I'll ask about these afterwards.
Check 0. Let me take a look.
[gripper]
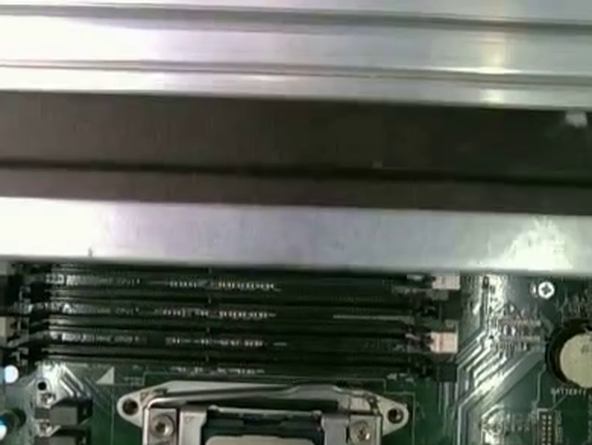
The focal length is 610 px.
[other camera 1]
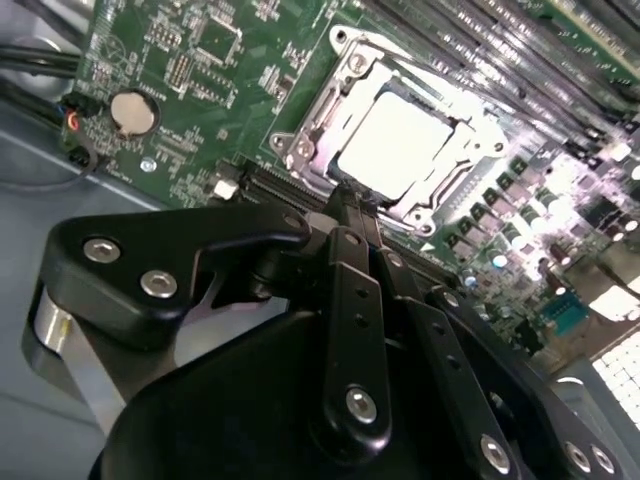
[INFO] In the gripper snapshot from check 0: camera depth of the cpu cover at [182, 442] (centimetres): 20.3
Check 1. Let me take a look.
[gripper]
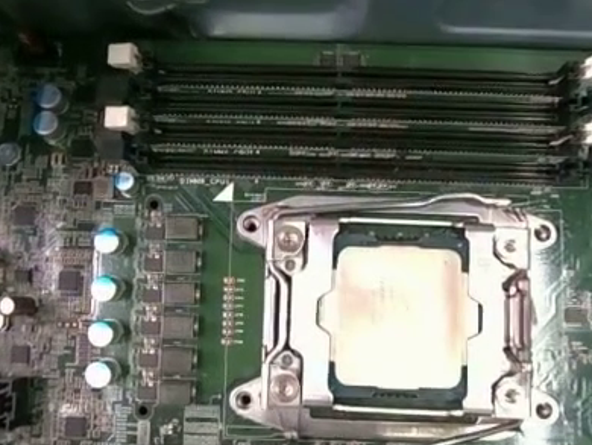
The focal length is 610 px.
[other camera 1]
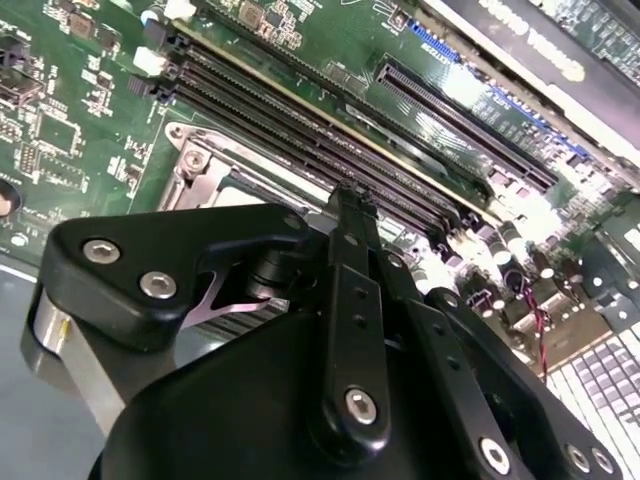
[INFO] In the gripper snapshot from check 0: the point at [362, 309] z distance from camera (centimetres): 21.1
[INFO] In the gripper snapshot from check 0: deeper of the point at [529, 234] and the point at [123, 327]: point at [123, 327]
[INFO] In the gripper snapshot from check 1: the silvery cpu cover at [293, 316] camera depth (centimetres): 18.6
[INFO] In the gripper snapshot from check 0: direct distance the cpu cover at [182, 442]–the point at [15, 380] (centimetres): 6.4
